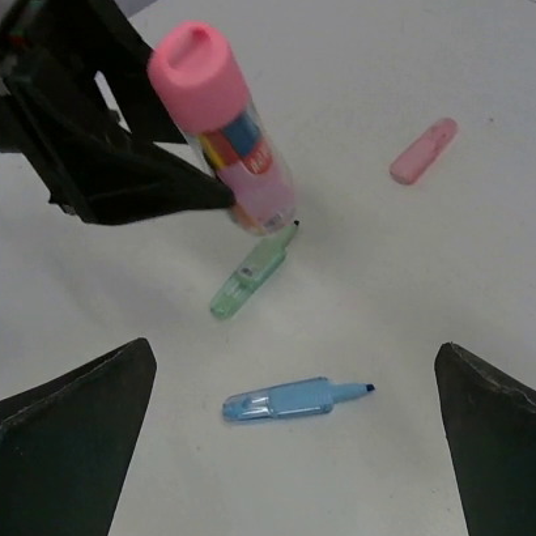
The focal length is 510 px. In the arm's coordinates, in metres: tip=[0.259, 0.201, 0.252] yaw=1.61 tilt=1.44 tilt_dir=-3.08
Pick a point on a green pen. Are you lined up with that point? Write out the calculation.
Green pen: at (251, 273)
Spot straight below the gripper: (371, 502)
Gap right in the image ≈ -0.092 m
Gap up in the image ≈ 0.186 m
Image right, in the arm's axes = (cos(yaw), sin(yaw)) = (cos(1.61), sin(1.61)) = (-0.039, 0.999)
Image up, in the arm's axes = (-sin(yaw), cos(yaw)) = (-0.999, -0.039)
Move = gap right × image right + gap up × image up = -0.092 × (-0.039, 0.999) + 0.186 × (-0.999, -0.039) = (-0.182, -0.099) m
Target = tip + move = (0.259, 0.201) + (-0.182, -0.099) = (0.077, 0.102) m
Length of the move = √((-0.182)² + (-0.099)²) = 0.207 m
Lined up (within 0.02 m)? 0.207 ≥ 0.02, so no
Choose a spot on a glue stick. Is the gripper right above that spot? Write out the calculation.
Glue stick: at (224, 126)
Spot straight below the gripper: (371, 502)
Gap right in the image ≈ -0.047 m
Gap up in the image ≈ 0.145 m
Image right, in the arm's axes = (cos(yaw), sin(yaw)) = (cos(1.61), sin(1.61)) = (-0.039, 0.999)
Image up, in the arm's axes = (-sin(yaw), cos(yaw)) = (-0.999, -0.039)
Move = gap right × image right + gap up × image up = -0.047 × (-0.039, 0.999) + 0.145 × (-0.999, -0.039) = (-0.143, -0.053) m
Target = tip + move = (0.259, 0.201) + (-0.143, -0.053) = (0.116, 0.148) m
Length of the move = √((-0.143)² + (-0.053)²) = 0.153 m
Lined up (within 0.02 m)? 0.153 ≥ 0.02, so no
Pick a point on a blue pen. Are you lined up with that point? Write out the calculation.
Blue pen: at (289, 399)
Spot straight below the gripper: (371, 502)
Gap right in the image ≈ -0.056 m
Gap up in the image ≈ 0.072 m
Image right, in the arm's axes = (cos(yaw), sin(yaw)) = (cos(1.61), sin(1.61)) = (-0.039, 0.999)
Image up, in the arm's axes = (-sin(yaw), cos(yaw)) = (-0.999, -0.039)
Move = gap right × image right + gap up × image up = -0.056 × (-0.039, 0.999) + 0.072 × (-0.999, -0.039) = (-0.070, -0.059) m
Target = tip + move = (0.259, 0.201) + (-0.070, -0.059) = (0.189, 0.142) m
Length of the move = √((-0.070)² + (-0.059)²) = 0.092 m
Lined up (within 0.02 m)? 0.092 ≥ 0.02, so no
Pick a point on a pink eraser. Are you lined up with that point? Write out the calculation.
Pink eraser: at (422, 149)
Spot straight below the gripper: (371, 502)
Gap right in the image ≈ 0.067 m
Gap up in the image ≈ 0.306 m
Image right, in the arm's axes = (cos(yaw), sin(yaw)) = (cos(1.61), sin(1.61)) = (-0.039, 0.999)
Image up, in the arm's axes = (-sin(yaw), cos(yaw)) = (-0.999, -0.039)
Move = gap right × image right + gap up × image up = 0.067 × (-0.039, 0.999) + 0.306 × (-0.999, -0.039) = (-0.308, 0.055) m
Target = tip + move = (0.259, 0.201) + (-0.308, 0.055) = (-0.049, 0.256) m
Length of the move = √((-0.308)² + 0.055²) = 0.313 m
Lined up (within 0.02 m)? 0.313 ≥ 0.02, so no
